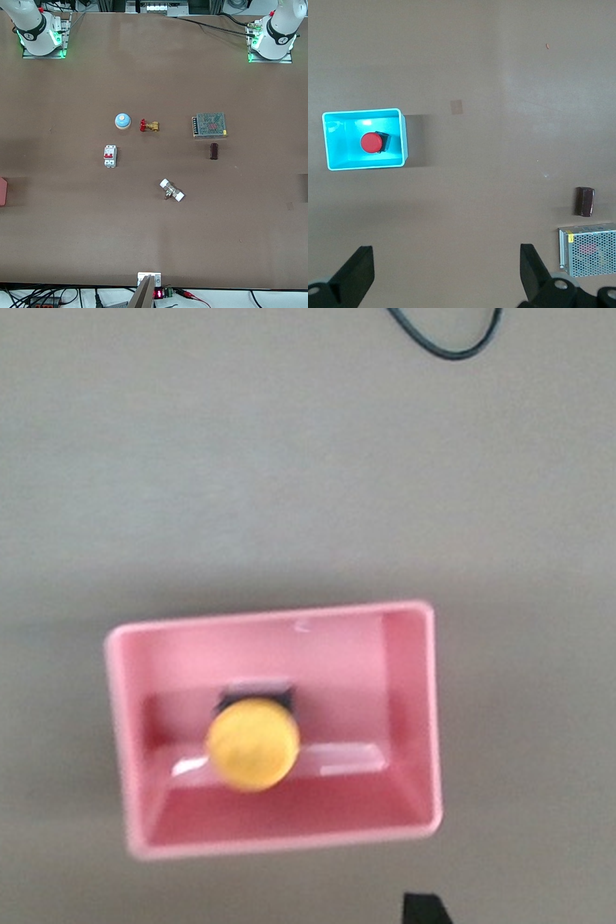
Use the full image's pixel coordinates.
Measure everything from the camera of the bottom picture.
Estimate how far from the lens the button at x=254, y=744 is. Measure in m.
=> 0.315 m
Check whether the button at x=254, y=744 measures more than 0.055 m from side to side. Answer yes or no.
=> no
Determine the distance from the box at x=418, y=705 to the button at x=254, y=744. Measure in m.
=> 0.090 m
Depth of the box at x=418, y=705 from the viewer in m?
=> 0.352 m
